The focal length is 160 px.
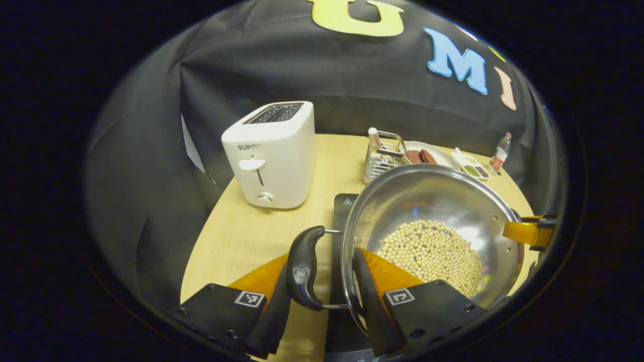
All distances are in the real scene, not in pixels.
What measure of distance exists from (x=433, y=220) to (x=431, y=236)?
0.031 meters

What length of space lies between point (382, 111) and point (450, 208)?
35.1 centimetres

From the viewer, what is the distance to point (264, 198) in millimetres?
258

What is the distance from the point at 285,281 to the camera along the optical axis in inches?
3.75

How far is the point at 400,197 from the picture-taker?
0.200 metres

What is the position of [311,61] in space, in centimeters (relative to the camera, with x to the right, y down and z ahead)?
(-3.2, -39.4, 33.3)

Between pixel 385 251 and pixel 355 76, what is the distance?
463 mm

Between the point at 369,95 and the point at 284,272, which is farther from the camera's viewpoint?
the point at 369,95

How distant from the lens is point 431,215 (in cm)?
20.9

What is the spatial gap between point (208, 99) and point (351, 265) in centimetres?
69.5

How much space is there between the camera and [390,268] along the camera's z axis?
0.099 m

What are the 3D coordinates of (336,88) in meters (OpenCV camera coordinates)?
(0.039, -0.304, 0.383)

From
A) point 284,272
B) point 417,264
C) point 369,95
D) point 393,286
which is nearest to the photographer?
point 393,286

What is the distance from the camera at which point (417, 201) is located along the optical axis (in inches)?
8.19

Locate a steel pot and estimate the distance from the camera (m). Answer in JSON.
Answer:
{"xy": [427, 201], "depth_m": 0.207}

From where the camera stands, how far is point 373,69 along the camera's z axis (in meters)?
0.313

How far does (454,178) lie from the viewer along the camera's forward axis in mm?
184

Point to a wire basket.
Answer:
(382, 156)

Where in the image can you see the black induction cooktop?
(343,208)

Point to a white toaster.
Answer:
(274, 156)

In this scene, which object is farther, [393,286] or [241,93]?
[241,93]
